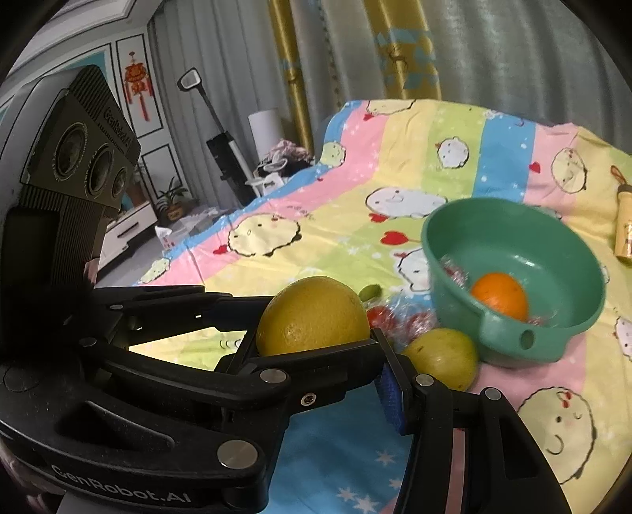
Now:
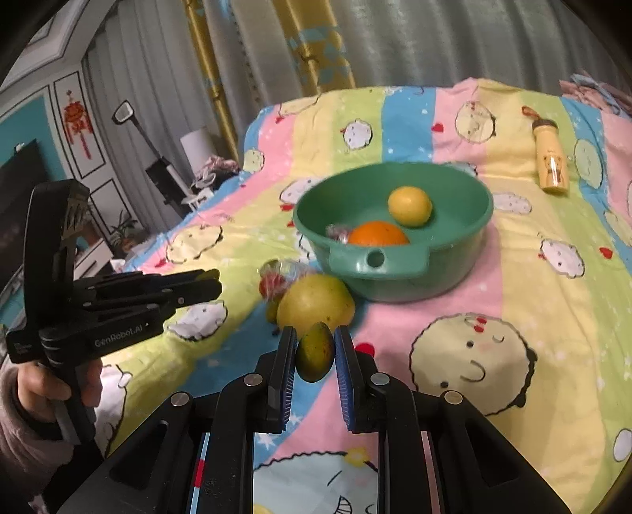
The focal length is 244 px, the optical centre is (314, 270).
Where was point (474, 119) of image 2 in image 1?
[570, 168]
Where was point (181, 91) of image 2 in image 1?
[254, 68]
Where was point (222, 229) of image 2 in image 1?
[300, 226]
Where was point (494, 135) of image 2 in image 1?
[584, 188]
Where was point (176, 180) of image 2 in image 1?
[237, 157]
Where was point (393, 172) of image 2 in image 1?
[508, 213]
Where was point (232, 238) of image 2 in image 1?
[314, 241]
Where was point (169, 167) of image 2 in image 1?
[231, 143]
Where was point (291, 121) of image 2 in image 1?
[382, 121]
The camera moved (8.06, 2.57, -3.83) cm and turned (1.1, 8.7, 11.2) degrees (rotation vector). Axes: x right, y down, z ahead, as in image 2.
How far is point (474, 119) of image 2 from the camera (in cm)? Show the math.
Match in image 1: (570, 168)
Lens distortion: too large to triangulate
Depth ≈ 34.2 cm
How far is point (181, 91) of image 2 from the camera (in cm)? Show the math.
Match in image 1: (254, 68)
Lens distortion: too large to triangulate
Depth ≈ 98.8 cm
